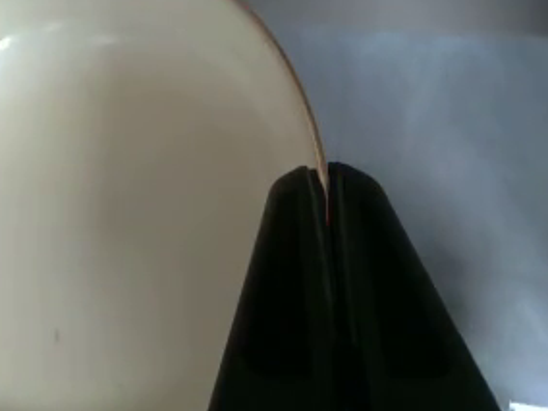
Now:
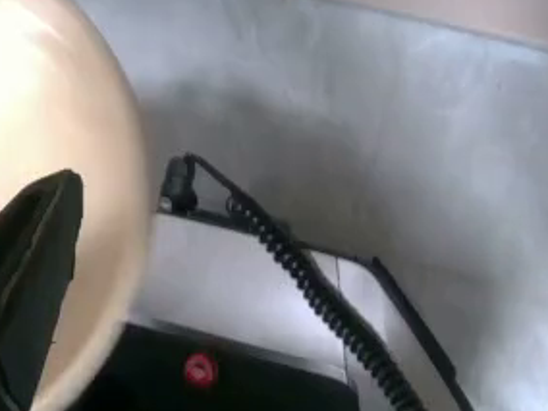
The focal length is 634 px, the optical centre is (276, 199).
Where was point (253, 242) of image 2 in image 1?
hidden
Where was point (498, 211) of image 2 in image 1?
[466, 194]
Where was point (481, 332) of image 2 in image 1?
[465, 315]
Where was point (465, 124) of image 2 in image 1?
[422, 114]
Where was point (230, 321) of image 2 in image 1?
hidden
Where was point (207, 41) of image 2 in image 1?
hidden
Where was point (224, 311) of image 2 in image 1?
hidden
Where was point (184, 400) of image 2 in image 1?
out of view
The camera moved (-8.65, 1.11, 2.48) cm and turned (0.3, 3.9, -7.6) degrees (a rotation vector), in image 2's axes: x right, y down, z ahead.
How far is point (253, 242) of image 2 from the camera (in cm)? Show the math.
Same point in image 1: hidden, so can't triangulate
Depth by eye ≈ 51.0 cm
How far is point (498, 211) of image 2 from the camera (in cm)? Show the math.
Same point in image 1: (466, 194)
Lens distortion: small
Without the rotation = (466, 194) rotated by (-0.3, -3.9, 7.6) degrees = (419, 219)
Disparity in x = 419 − 498 = -79 px
Pixels from centre = 419 − 276 = 143 px
Depth = (focal length × move right − pixels from centre × move ahead) ÷ disparity = (634 × (-8.65) − 143 × 2.48) ÷ (-79) = (-5484.1 − 354.64) ÷ (-79) = -5838.74 ÷ (-79) = 73.9 cm
